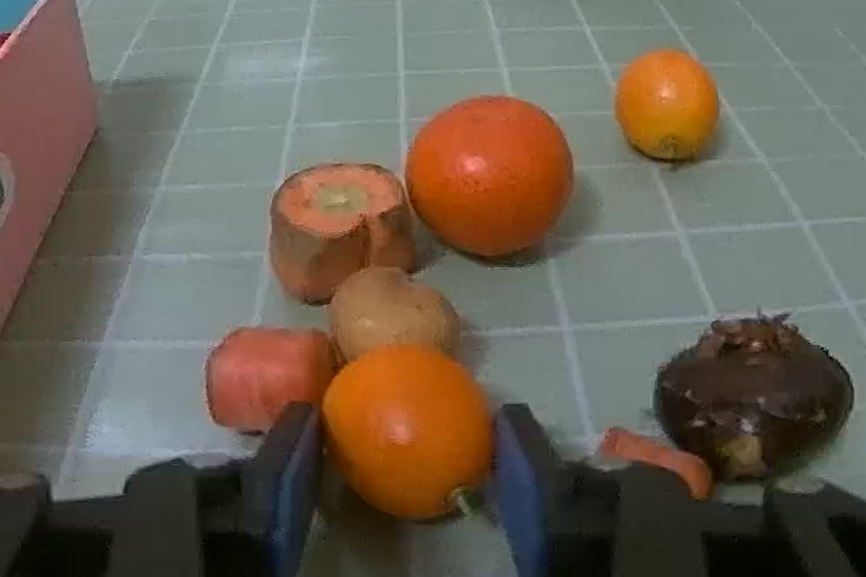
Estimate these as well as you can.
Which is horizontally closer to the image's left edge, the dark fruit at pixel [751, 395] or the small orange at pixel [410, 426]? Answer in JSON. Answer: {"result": "the small orange"}
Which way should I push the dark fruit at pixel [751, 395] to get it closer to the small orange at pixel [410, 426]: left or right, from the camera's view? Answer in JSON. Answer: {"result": "left"}
